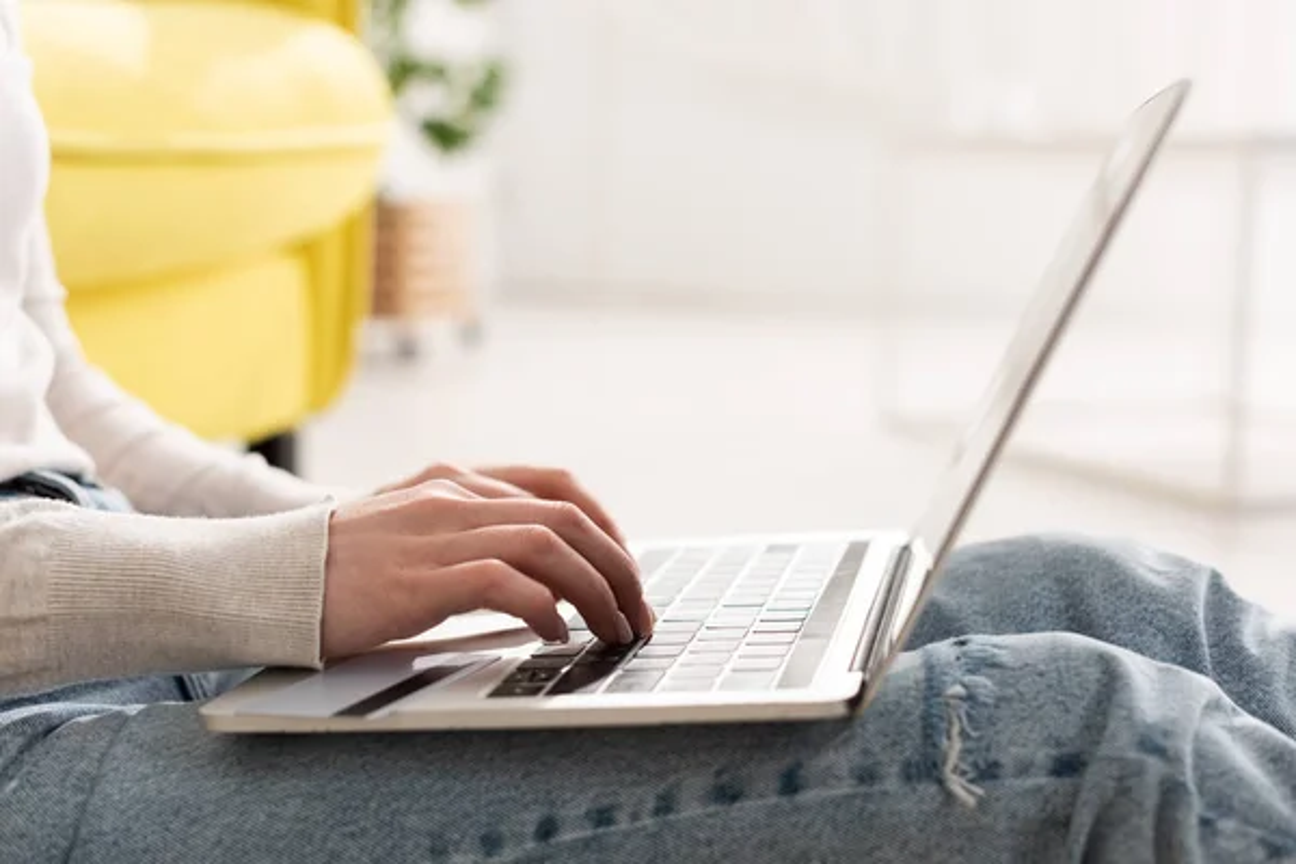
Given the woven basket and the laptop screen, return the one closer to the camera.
Closer: the laptop screen
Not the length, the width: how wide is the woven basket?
About 6.3 in, judging by the image.
